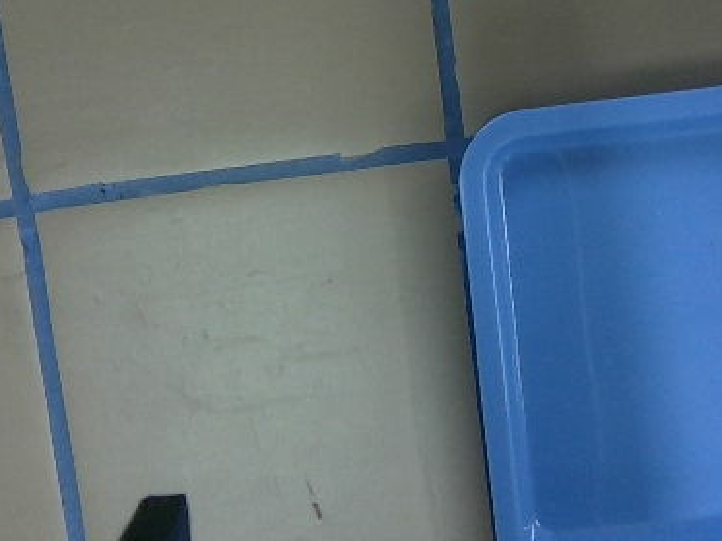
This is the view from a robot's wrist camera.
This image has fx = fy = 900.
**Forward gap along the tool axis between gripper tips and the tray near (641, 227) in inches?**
13.5 in

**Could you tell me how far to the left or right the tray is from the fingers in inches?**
4.9 in to the right

